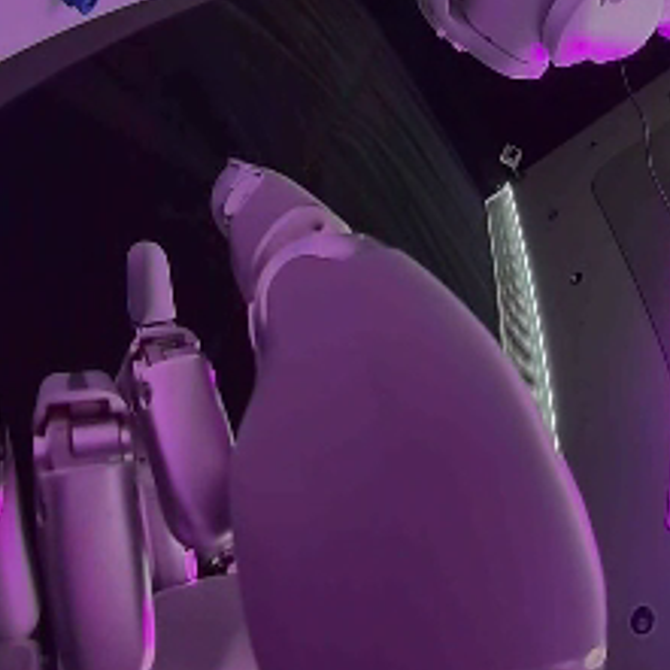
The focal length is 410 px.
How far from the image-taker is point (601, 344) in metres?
1.594

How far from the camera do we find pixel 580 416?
60.57 inches

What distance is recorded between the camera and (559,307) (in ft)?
6.122

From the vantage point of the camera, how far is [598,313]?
166.7cm

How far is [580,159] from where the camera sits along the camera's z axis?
83.79 inches

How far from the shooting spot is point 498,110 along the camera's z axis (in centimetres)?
240.1

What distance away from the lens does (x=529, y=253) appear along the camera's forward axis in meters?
2.212

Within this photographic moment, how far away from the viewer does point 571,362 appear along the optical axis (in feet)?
5.544
